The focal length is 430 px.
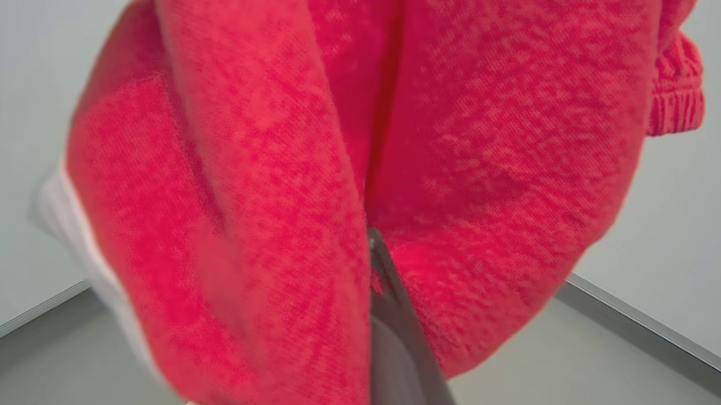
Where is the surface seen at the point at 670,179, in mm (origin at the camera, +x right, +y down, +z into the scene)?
(341, -25, 487)

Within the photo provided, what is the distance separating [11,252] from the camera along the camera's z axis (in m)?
0.45

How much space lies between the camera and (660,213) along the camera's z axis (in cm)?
51.0

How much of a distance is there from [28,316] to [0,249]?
0.11m

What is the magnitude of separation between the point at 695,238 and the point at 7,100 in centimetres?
73.4

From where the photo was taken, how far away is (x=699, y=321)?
0.54 metres

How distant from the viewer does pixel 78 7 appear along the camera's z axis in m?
0.39

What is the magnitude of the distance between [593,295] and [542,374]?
0.428 ft

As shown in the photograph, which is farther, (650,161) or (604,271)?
(604,271)

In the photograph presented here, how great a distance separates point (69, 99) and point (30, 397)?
366 millimetres

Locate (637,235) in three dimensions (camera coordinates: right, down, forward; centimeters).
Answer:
(33.6, 4.0, 53.9)

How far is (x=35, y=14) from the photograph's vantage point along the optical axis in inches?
14.54

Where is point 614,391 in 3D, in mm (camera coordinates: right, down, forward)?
(337, 252, 585)

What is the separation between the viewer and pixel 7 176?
16.28 inches

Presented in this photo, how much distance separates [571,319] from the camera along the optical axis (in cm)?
67.1

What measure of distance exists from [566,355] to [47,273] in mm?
696

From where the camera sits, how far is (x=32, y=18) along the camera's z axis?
14.51 inches

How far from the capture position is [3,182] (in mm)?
414

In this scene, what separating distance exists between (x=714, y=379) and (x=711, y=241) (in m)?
0.21
